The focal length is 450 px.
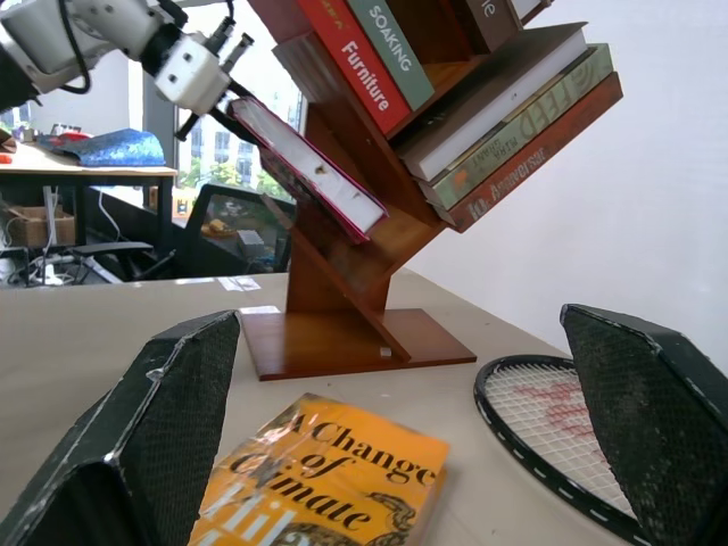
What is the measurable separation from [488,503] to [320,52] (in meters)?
0.42

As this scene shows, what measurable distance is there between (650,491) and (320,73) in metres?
0.46

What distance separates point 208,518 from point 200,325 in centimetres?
26.9

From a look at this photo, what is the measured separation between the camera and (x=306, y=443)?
37.4 centimetres

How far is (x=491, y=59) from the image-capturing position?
1.695 feet

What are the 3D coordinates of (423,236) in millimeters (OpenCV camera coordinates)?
(74, -43, 517)

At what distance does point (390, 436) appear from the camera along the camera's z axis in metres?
0.39

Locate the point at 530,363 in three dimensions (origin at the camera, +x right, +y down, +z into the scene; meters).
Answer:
(0.220, 0.116, 0.577)

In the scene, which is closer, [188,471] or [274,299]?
[188,471]

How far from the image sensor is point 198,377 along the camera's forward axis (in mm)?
80

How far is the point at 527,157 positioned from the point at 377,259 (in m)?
0.20

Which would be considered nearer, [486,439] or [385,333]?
[486,439]

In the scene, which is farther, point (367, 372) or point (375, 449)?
point (367, 372)

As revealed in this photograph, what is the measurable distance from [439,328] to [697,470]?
2.020 feet

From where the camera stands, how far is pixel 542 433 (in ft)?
1.47

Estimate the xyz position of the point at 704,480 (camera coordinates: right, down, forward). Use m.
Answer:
(0.047, 0.028, 0.061)

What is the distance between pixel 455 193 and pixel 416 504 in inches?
11.50

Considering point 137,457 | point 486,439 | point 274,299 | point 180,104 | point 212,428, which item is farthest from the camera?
point 274,299

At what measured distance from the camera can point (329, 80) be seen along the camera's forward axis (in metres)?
0.45

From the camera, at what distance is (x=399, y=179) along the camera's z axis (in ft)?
1.61

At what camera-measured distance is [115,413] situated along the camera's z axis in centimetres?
6.2

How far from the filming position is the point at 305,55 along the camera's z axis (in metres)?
0.45

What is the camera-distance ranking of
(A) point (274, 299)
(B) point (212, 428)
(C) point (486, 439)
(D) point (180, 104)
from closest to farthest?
(B) point (212, 428), (D) point (180, 104), (C) point (486, 439), (A) point (274, 299)
